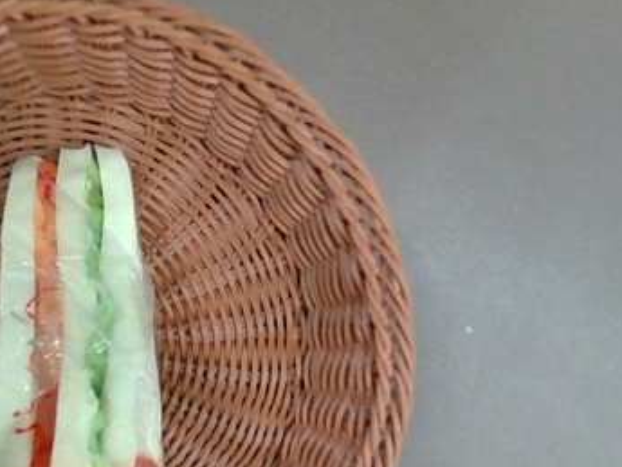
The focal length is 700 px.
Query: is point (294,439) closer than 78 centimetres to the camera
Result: yes
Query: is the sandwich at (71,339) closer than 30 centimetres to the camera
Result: yes
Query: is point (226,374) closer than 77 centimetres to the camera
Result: yes
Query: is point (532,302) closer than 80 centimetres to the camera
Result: yes
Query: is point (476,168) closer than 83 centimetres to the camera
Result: yes
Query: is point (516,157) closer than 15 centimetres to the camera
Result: no
